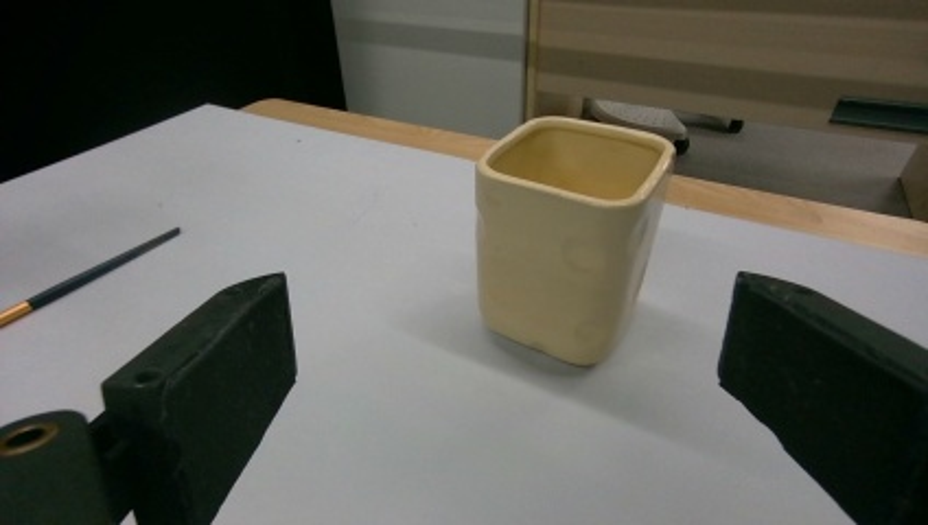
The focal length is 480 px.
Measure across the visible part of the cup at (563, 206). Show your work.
True size ≈ 12.8 cm
Opposite edges: (525, 344), (587, 121)
Apparent size = sqrt((587 - 525)^2 + (344 - 121)^2) = 231 px
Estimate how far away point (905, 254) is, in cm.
33.4
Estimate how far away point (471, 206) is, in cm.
40.5
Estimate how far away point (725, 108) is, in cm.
126.8
